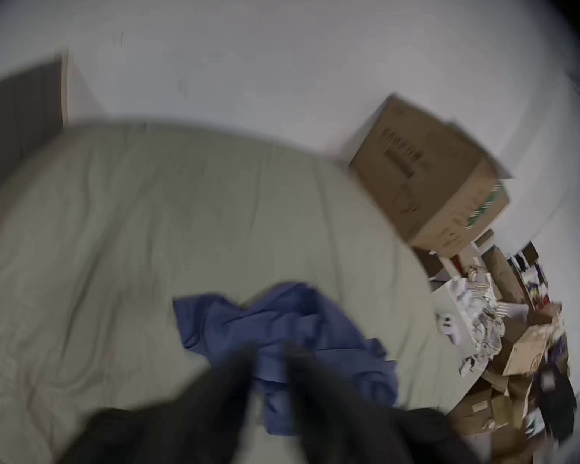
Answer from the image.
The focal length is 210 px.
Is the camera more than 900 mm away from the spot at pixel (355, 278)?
Nope
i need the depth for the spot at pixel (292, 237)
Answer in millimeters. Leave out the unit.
453
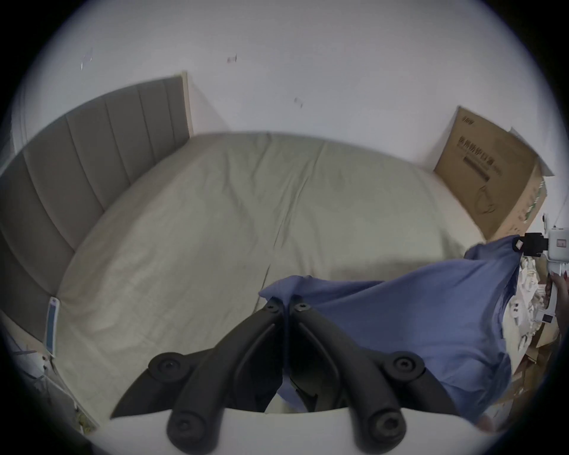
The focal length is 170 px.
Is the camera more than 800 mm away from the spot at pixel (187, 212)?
Nope
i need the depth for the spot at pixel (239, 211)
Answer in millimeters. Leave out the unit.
360
